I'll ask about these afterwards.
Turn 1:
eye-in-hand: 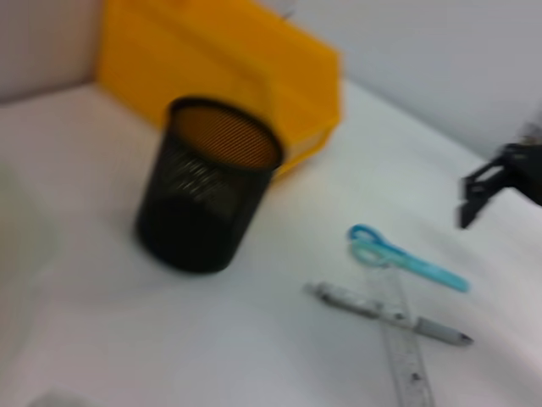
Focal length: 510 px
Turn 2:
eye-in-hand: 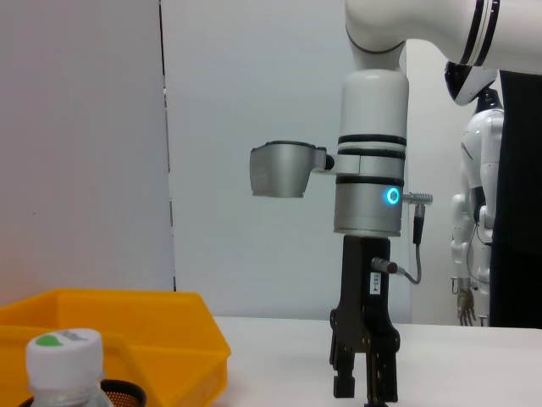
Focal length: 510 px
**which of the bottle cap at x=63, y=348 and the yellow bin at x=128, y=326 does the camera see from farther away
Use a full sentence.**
Of the bottle cap at x=63, y=348 and the yellow bin at x=128, y=326, the camera is farther from the yellow bin.

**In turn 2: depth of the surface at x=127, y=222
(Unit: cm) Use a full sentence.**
Seen from the camera, the surface at x=127, y=222 lies at a depth of 77.5 centimeters.

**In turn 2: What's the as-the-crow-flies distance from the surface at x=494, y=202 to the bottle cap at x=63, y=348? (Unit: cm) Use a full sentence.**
The real-world distance between the surface at x=494, y=202 and the bottle cap at x=63, y=348 is approximately 177.2 centimeters.

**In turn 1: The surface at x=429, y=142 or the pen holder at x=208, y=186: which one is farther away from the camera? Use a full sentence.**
Out of the surface at x=429, y=142 and the pen holder at x=208, y=186, the one further from the camera is the surface at x=429, y=142.

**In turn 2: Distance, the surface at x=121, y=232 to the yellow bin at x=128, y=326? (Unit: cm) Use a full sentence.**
The direct distance between the surface at x=121, y=232 and the yellow bin at x=128, y=326 works out to 21.9 centimeters.

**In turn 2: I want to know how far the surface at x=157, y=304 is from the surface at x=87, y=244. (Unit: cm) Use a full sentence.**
The distance from the surface at x=157, y=304 to the surface at x=87, y=244 is 17.9 centimeters.

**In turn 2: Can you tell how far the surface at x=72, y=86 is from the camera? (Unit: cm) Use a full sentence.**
The camera sees the surface at x=72, y=86 at a depth of 65.6 centimeters.

